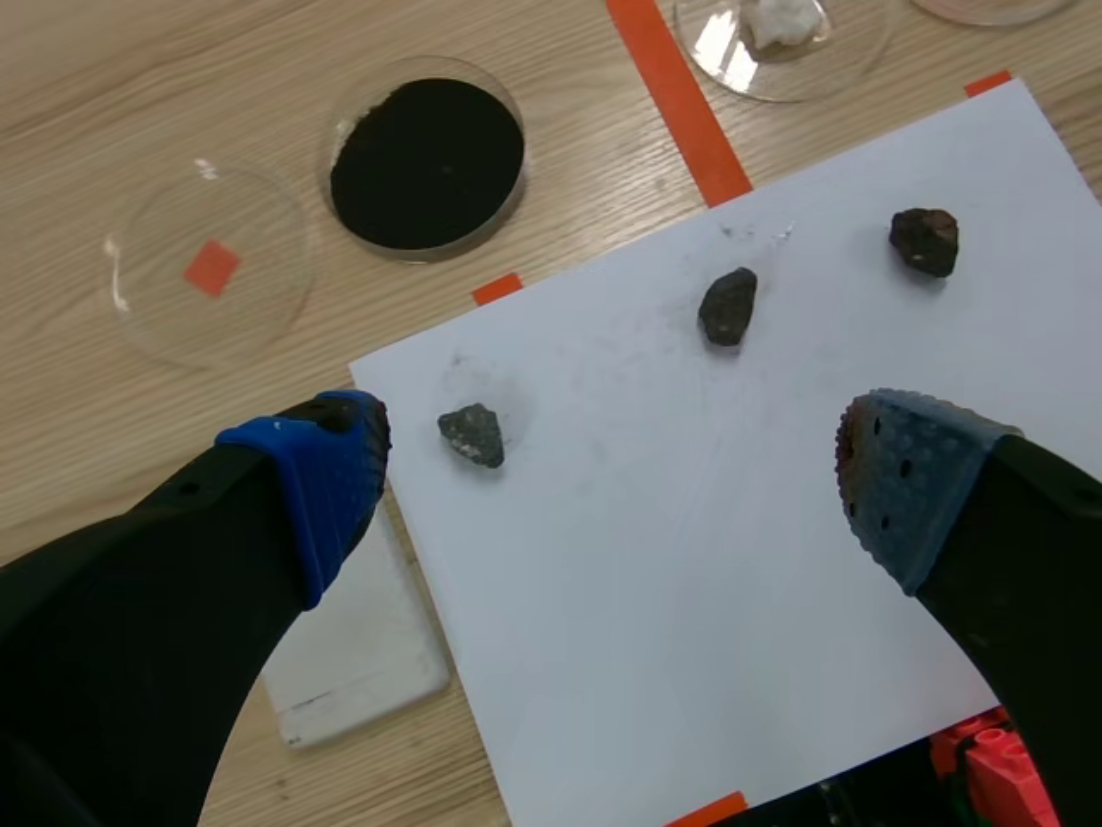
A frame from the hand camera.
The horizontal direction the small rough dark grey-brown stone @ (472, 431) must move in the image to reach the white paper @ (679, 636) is right.
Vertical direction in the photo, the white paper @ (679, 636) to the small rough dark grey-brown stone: up.
